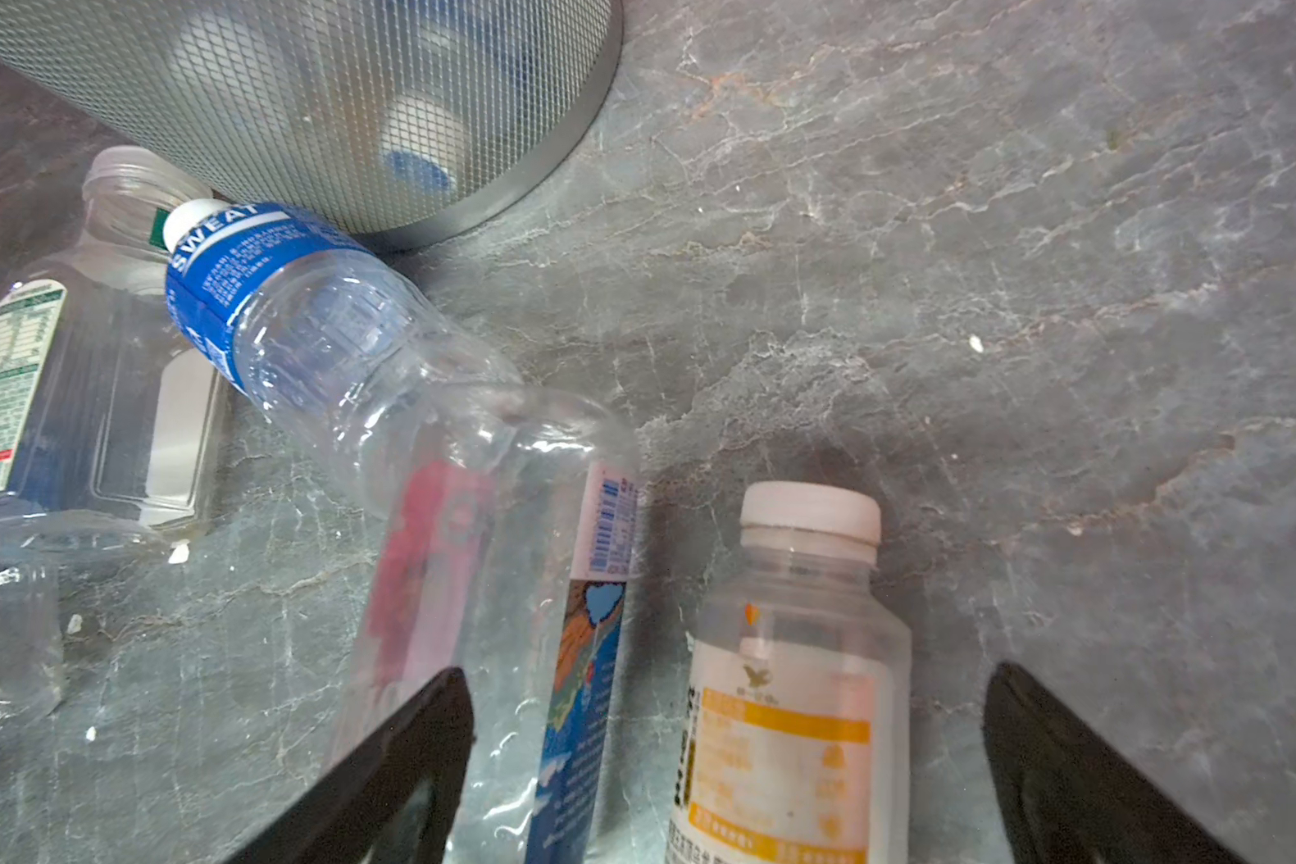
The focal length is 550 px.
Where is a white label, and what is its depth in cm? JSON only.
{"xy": [770, 817], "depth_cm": 11.6}
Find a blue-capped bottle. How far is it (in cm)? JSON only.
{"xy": [497, 466], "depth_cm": 15.5}
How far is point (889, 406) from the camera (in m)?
0.198
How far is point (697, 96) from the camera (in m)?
0.258
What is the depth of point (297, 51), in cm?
17.1
